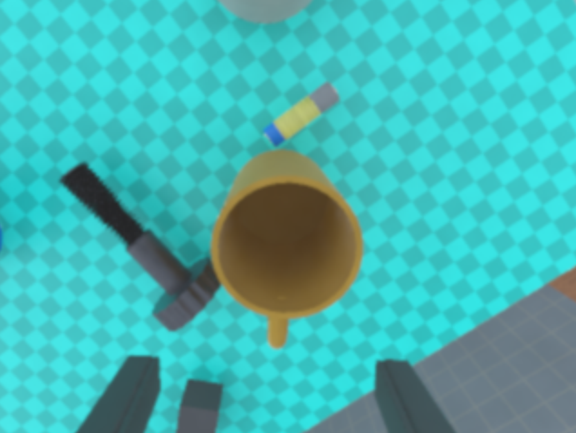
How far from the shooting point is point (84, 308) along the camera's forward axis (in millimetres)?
258

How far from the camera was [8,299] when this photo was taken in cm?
25.2

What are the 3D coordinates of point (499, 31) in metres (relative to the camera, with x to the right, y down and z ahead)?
(0.129, -0.117, 0.213)

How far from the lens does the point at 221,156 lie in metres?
0.228

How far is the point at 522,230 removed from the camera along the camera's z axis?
25.7 centimetres

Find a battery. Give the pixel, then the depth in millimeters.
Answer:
[301,115], 208 millimeters

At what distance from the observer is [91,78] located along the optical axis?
20.6cm

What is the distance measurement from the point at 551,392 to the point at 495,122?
46.6 cm

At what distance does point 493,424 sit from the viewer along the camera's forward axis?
1.792 feet

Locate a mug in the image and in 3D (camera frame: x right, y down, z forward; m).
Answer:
(285, 241), at (-0.004, 0.014, 0.245)

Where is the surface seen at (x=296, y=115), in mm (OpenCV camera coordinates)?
(4, -64, 208)

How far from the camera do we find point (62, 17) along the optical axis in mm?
193

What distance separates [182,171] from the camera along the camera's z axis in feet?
0.752

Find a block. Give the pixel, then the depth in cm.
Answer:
[198,421], 26.3 cm

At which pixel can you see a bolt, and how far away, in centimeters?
(147, 250), 21.1 centimeters
